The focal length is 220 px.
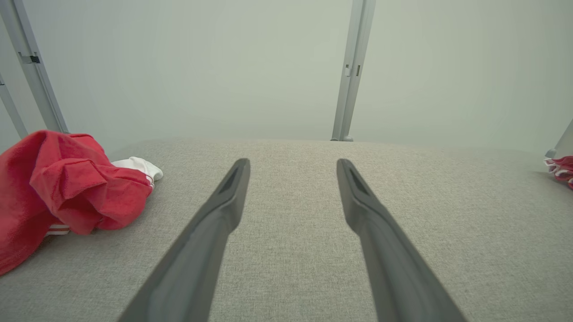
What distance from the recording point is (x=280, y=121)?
79.9cm

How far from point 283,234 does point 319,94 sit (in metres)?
0.60

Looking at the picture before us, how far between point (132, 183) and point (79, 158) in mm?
57

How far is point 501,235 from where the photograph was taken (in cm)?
26.6

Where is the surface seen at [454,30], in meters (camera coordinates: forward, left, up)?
(0.685, -0.546, 0.402)

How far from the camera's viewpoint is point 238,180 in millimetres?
90

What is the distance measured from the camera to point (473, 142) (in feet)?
2.83

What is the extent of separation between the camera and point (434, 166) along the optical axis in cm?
41.1

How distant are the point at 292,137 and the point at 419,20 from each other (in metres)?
0.56

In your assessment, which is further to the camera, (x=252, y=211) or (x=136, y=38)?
(x=136, y=38)

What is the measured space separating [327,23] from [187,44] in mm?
440

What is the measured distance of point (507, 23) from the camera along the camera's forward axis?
26.51 inches

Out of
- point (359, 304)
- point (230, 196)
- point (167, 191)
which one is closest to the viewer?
point (230, 196)

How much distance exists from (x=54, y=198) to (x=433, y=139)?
104.8cm

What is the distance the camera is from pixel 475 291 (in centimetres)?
20.7

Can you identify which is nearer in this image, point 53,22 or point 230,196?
point 230,196

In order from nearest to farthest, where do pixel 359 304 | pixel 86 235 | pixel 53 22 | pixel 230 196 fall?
1. pixel 230 196
2. pixel 359 304
3. pixel 86 235
4. pixel 53 22

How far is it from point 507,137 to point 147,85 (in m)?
1.40

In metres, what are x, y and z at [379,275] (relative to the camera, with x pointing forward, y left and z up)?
(0.065, -0.028, -0.037)

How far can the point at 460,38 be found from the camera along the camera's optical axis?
0.70m

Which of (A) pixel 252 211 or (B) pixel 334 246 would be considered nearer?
(B) pixel 334 246

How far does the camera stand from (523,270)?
226 mm

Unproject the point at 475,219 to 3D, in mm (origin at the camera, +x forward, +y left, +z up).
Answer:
(287, -256, -90)
